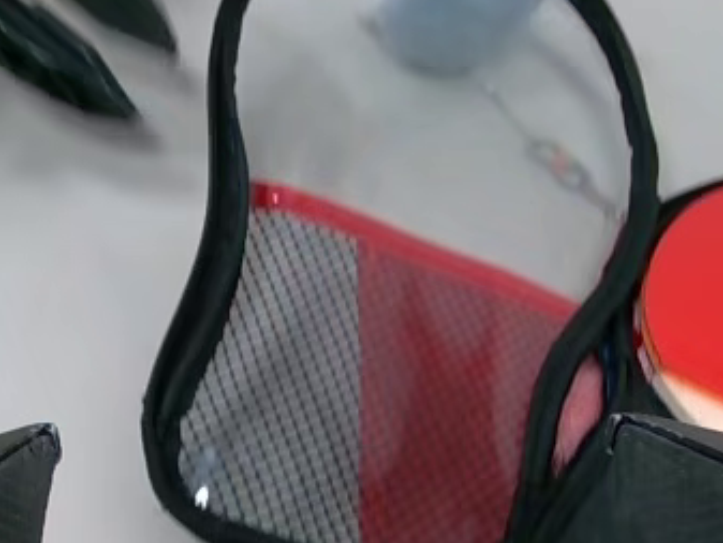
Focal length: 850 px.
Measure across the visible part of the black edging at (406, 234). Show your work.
Actual span ≈ 15.2 cm
Endpoints: (209, 197), (639, 278)
Apparent span = √((639 − 209)² + (278 − 197)²) = 438 px
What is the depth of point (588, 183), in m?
0.329
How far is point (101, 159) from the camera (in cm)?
30.8
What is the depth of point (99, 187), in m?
0.301
